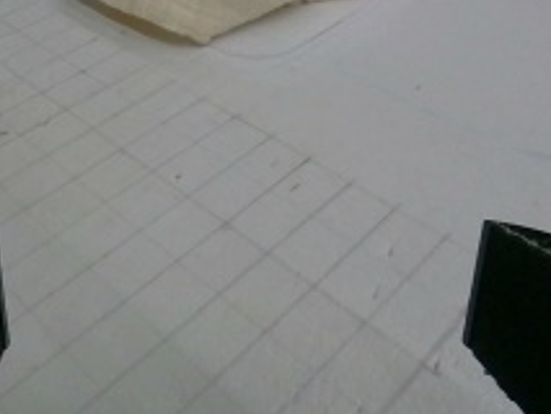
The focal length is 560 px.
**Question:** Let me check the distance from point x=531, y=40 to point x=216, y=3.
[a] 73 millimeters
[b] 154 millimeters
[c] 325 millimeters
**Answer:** b

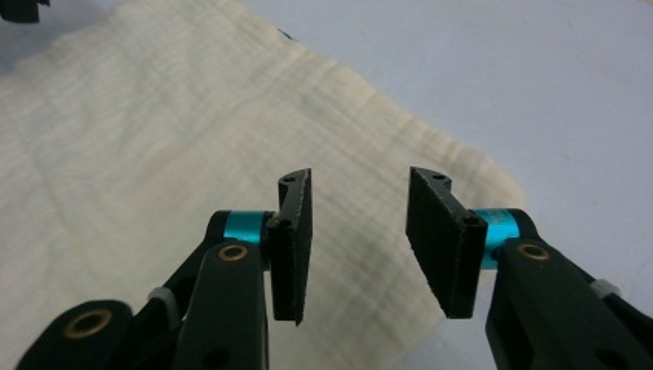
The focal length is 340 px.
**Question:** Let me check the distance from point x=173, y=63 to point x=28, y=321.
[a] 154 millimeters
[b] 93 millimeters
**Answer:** a

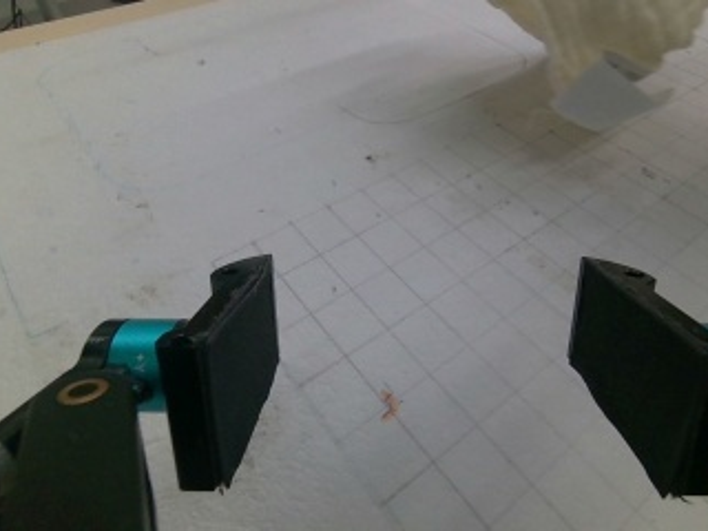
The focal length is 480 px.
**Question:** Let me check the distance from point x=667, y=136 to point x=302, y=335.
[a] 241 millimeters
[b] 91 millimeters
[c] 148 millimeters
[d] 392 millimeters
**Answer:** a

